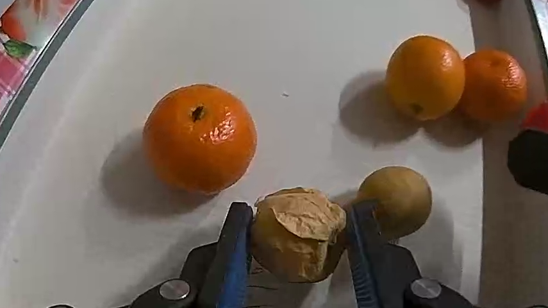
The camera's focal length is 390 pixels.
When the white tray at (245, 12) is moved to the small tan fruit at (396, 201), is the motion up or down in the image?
down
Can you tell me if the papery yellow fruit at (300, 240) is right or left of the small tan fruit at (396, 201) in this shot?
left
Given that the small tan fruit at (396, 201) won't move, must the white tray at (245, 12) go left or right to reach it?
right
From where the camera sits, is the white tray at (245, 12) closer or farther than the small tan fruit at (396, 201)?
farther
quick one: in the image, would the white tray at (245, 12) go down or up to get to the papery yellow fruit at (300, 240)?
down
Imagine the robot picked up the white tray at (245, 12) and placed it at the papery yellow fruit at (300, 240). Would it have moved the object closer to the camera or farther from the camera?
closer
